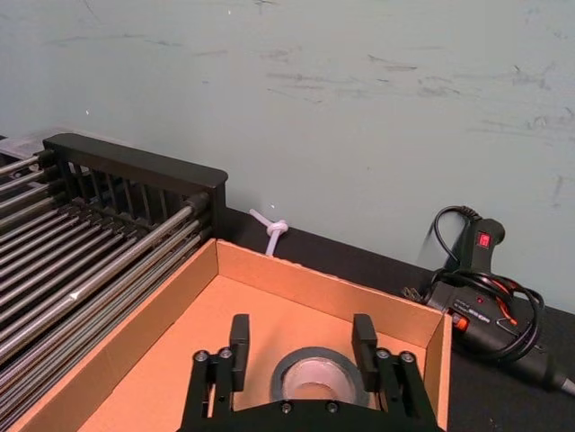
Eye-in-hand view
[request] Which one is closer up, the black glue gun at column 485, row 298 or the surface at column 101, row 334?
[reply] The surface at column 101, row 334.
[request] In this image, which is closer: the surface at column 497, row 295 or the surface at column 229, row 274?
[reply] The surface at column 497, row 295.
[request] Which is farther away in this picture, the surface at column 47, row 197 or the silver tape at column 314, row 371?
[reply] The surface at column 47, row 197.
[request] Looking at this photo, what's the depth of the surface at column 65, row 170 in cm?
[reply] 37.8 cm.
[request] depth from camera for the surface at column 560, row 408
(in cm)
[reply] 23.9 cm.
